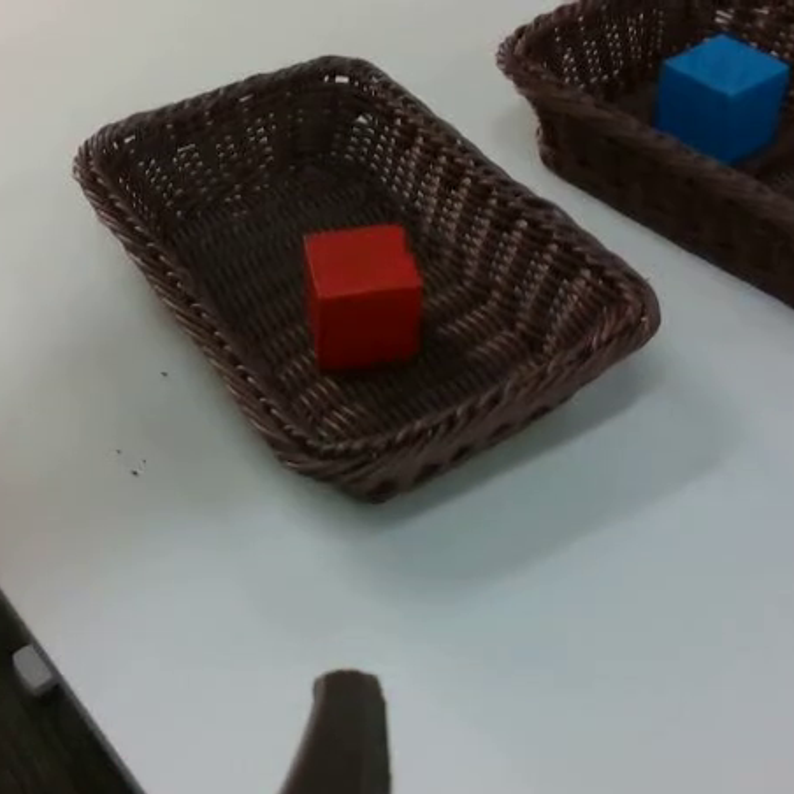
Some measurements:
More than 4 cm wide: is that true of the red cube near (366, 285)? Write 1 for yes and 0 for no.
1

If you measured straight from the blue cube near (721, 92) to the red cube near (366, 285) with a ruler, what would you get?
about 24.6 cm

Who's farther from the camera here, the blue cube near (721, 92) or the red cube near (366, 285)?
the blue cube

